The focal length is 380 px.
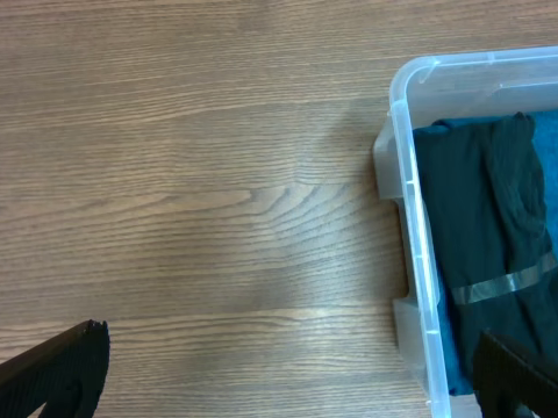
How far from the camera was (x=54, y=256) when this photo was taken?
0.388 meters

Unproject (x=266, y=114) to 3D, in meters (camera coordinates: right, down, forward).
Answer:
(-0.013, -0.100, 0.400)

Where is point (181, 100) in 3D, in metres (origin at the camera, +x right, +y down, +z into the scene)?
(-0.103, -0.115, 0.402)

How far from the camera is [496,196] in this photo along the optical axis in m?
0.273

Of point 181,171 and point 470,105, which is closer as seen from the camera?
point 470,105

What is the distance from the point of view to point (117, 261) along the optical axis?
38.7 cm

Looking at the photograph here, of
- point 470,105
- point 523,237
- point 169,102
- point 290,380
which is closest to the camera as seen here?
point 523,237

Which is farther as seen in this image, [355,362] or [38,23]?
[38,23]

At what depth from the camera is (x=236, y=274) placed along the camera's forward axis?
0.385 metres

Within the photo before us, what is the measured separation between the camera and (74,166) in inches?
15.60

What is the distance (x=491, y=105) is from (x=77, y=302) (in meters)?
0.440

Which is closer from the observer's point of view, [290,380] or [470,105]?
[470,105]

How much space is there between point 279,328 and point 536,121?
31.4 centimetres

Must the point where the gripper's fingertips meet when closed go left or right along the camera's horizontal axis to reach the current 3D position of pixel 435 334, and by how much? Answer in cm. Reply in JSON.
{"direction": "right", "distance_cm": 10.1}

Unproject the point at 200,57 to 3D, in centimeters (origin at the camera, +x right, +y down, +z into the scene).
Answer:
(-8.4, -16.3, 40.7)

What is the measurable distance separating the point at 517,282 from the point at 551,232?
0.095 meters

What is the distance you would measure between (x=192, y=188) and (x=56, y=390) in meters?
0.325

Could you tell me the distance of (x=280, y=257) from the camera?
15.20 inches

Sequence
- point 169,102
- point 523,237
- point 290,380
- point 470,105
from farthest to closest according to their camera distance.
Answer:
point 169,102 > point 290,380 > point 470,105 > point 523,237

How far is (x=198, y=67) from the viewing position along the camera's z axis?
406 millimetres

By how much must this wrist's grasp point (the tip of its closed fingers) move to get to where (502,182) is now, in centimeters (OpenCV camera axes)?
(16.3, -5.3, 17.8)

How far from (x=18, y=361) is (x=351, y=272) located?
1.108 ft

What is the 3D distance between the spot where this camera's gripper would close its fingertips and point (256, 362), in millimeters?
307

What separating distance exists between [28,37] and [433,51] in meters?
0.438

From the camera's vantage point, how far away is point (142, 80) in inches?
15.93

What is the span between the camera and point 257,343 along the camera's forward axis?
1.241 ft

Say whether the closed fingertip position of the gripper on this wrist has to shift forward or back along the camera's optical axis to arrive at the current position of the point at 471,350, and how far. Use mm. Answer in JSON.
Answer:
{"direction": "forward", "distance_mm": 185}
